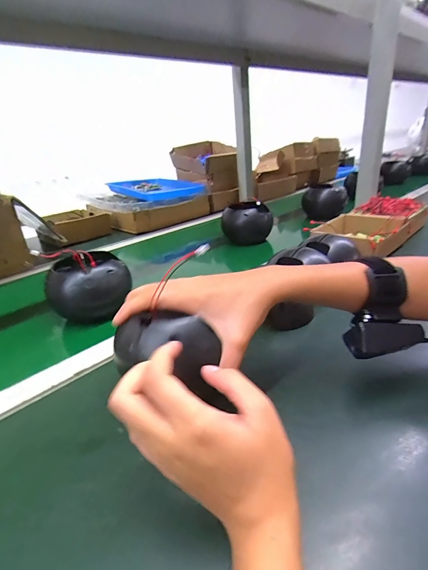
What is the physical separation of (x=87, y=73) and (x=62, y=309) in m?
1.40

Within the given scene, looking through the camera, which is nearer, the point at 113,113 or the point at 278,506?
the point at 278,506

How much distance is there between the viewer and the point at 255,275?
0.30 m

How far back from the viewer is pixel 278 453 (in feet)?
0.60

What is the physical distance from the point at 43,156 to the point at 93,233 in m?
1.40

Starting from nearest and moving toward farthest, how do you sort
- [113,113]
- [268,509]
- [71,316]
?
[268,509] → [71,316] → [113,113]

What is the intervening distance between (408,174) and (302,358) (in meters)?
1.40

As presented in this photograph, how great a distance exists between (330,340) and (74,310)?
0.38m

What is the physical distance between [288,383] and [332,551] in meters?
0.16

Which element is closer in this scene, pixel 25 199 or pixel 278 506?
pixel 278 506

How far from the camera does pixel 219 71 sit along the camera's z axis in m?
0.97

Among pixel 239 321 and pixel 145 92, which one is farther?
pixel 145 92

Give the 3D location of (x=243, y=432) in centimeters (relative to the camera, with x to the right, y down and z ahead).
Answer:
(1.8, 8.8, 17.9)

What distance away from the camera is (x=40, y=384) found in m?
0.36

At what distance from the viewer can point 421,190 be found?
1185 millimetres

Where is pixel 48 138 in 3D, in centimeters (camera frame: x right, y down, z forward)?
(-102.1, -90.1, 185.7)

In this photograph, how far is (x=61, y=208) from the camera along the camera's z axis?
89.41 inches

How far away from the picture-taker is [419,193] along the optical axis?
117.1cm

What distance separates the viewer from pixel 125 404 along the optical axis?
183 millimetres

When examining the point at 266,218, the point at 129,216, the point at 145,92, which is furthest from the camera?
the point at 145,92

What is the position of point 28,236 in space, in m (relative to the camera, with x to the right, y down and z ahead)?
(-0.626, -0.164, 1.016)

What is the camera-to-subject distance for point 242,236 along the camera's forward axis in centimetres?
76.4

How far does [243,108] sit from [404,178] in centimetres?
84.6
